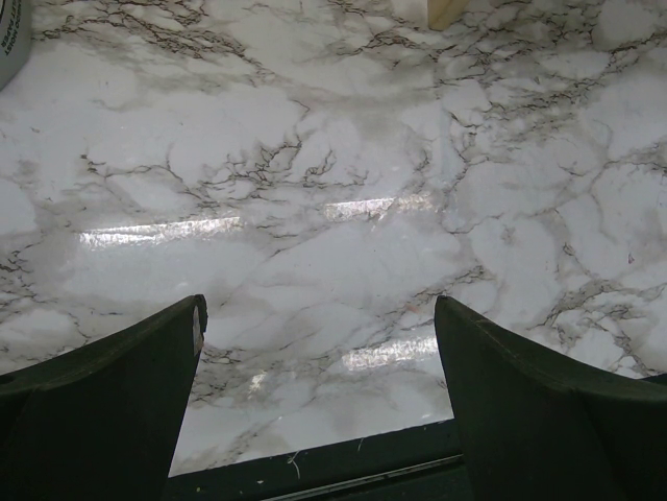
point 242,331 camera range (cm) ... 28.9
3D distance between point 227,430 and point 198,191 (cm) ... 16.9
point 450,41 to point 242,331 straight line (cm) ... 28.8
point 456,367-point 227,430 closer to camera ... point 456,367
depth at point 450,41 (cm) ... 33.9
